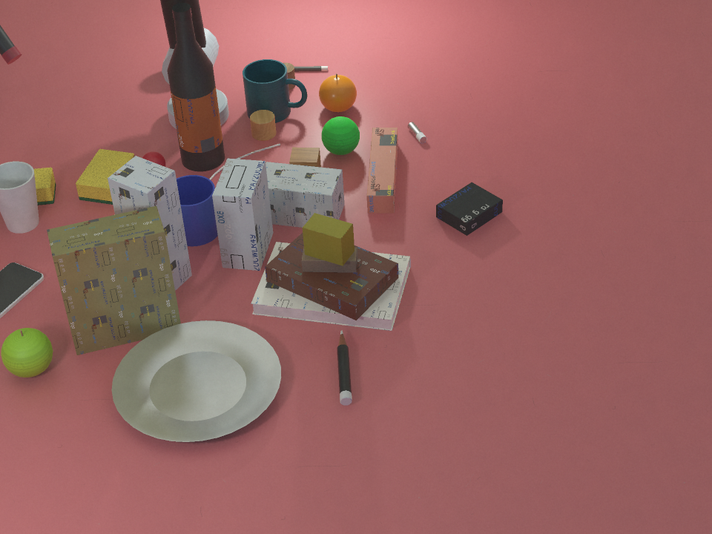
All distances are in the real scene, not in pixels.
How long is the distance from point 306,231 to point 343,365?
0.697 feet

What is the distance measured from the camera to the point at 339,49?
2.689 m

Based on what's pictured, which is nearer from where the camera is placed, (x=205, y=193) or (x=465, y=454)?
(x=465, y=454)

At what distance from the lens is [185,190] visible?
89.71 inches

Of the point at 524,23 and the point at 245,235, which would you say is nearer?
the point at 245,235

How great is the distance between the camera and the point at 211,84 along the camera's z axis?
2.320 m

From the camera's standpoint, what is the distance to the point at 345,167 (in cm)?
240.0

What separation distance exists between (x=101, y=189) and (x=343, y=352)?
56.7 cm

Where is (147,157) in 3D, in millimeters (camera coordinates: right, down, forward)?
(-356, -187, 2380)

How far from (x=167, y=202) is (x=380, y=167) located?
1.364ft

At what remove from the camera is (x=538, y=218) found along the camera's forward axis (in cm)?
227.1

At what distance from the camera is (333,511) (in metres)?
1.830

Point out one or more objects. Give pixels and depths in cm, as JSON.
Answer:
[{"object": "cylinder", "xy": [262, 124], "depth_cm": 244.7}, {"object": "box", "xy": [469, 208], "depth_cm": 225.5}]

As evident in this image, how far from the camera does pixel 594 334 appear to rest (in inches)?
81.06

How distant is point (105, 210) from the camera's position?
7.678 feet

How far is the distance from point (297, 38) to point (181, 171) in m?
0.462

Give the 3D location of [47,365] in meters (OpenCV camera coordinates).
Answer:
(-0.450, 0.143, 2.029)
